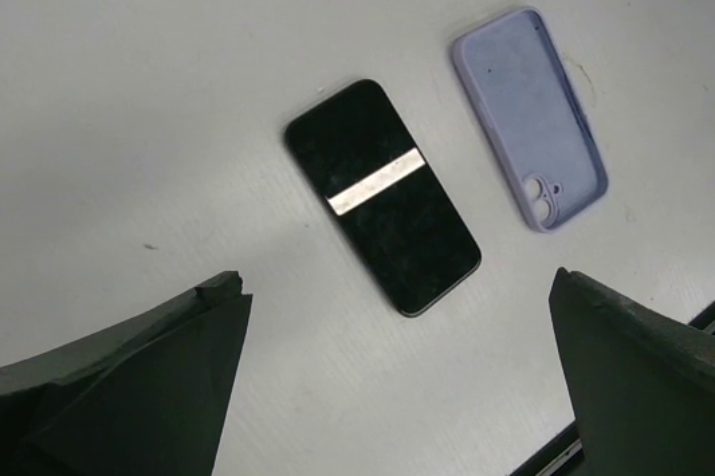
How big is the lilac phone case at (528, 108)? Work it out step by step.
Actual size ≈ 15.2 cm
Edges: (490, 23), (576, 213)
Apparent size = sqrt((576 - 490)^2 + (213 - 23)^2) = 209 px
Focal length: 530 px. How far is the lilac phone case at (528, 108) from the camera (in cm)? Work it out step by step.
Depth = focal length * actual size / apparent size = 530 * 15.2 / 209 = 38.5 cm
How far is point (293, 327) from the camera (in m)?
0.323
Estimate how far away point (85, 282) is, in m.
0.281
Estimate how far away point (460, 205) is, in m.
0.361
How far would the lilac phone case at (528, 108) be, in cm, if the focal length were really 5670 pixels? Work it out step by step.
Depth = focal length * actual size / apparent size = 5670 * 15.2 / 209 = 412.4 cm
